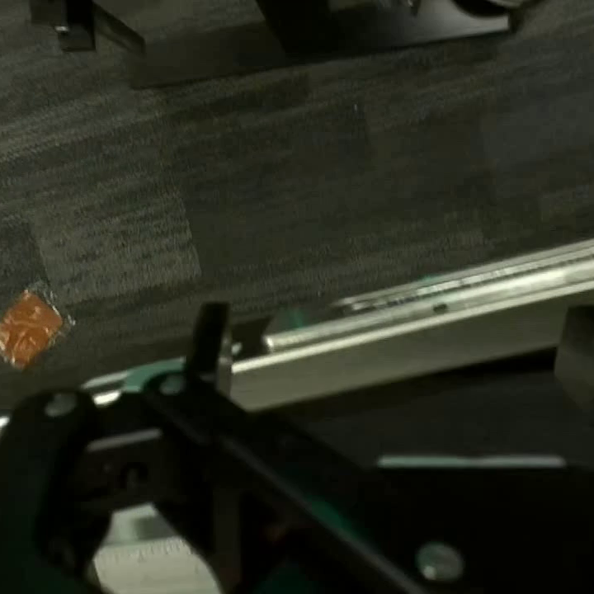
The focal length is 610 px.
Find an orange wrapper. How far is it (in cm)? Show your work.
Pixel: (26, 328)
Edge pixels: (10, 306), (49, 349)
Span in the image = sqrt((49 - 10)^2 + (349 - 306)^2) = 58 px
Real span ≈ 12.7 cm
Distance from the camera = focal length * real span / span in the image = 610 * 12.7 / 58 = 133.6 cm
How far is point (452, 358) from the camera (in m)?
0.249
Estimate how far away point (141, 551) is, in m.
0.292
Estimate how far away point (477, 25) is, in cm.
113.7
